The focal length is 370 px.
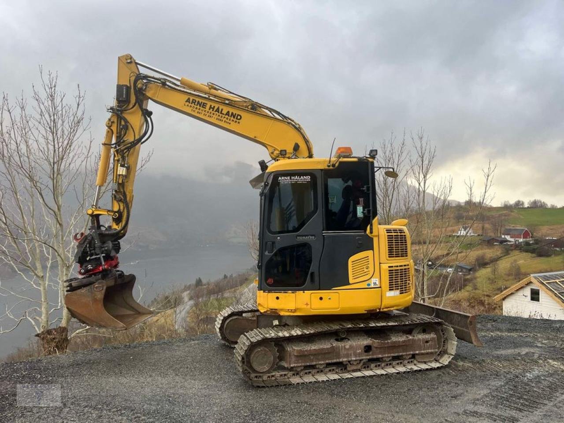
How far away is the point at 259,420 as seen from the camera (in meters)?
4.11

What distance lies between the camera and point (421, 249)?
12.3 m

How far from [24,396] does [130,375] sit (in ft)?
4.21

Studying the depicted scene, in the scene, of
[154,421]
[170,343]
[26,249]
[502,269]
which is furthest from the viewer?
[502,269]

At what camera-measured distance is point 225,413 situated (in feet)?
14.0

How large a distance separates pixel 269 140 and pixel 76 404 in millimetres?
4609

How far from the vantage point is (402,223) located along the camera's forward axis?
5.97 metres

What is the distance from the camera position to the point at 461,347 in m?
6.89

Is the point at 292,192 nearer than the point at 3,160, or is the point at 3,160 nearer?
the point at 292,192

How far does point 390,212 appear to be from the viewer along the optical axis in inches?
474

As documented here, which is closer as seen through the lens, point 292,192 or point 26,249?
point 292,192

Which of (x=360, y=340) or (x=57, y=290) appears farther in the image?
(x=57, y=290)

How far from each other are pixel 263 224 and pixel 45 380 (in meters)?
3.78

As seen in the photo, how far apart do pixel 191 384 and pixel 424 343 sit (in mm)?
3504

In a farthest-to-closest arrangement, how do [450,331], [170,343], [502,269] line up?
[502,269], [170,343], [450,331]

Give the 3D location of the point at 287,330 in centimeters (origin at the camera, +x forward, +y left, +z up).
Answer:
(534, -8, -171)

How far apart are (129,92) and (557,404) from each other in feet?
24.9

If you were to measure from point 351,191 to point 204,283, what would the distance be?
19.6 meters

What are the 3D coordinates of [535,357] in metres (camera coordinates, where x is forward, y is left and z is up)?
(6.28, -4.28, -2.47)

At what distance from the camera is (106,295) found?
6148 millimetres

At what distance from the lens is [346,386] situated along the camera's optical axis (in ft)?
16.5

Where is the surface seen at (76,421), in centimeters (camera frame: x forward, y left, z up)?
(405, 224, -229)

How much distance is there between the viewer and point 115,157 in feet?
20.5
